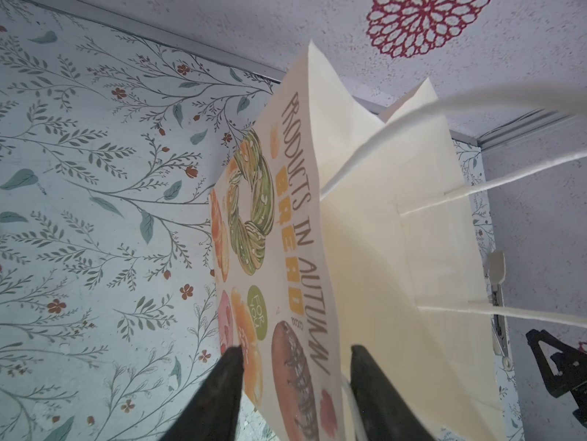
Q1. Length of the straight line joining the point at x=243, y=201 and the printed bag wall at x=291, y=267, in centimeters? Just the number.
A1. 9.3

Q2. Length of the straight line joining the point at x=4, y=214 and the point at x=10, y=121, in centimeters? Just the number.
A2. 9.9

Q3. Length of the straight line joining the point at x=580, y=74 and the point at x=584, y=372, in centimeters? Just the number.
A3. 52.9

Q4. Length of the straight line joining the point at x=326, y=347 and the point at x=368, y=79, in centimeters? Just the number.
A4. 52.3

